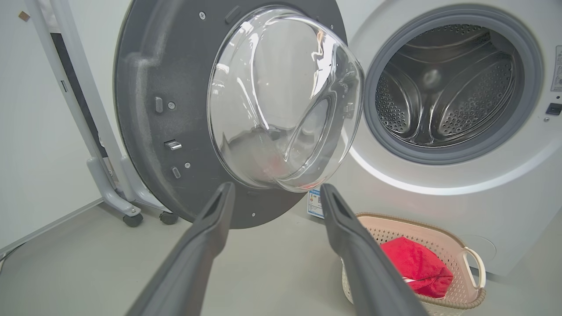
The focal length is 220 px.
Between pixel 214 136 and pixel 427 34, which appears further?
pixel 427 34

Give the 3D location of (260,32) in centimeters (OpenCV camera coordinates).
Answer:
(-2.5, -15.5, 24.3)

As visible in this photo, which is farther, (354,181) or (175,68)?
(354,181)

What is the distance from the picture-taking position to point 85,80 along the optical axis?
0.632 meters

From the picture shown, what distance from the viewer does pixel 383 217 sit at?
1.936 feet

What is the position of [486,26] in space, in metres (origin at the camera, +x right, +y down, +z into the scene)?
(0.356, -0.246, 0.351)

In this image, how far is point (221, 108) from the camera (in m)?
0.253

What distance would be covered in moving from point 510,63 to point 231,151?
515 mm

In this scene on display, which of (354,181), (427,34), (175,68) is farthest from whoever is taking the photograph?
(354,181)

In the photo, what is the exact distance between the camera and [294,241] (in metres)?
0.652

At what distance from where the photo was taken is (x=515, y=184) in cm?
44.3

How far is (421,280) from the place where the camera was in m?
0.473

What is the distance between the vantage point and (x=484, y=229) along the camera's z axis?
1.671ft

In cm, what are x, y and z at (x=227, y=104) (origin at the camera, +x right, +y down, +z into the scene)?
(-6.5, -7.4, 25.3)

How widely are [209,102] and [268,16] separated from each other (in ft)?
0.409

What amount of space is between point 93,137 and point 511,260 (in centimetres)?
130.8

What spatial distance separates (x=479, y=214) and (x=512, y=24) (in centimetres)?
40.4

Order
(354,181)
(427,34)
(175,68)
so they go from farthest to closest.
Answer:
(354,181), (427,34), (175,68)

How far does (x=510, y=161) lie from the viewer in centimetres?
44.1

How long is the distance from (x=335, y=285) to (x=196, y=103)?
53.0 centimetres

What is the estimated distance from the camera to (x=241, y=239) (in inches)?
25.17

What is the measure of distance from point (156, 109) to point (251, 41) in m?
0.128

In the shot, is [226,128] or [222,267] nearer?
[226,128]
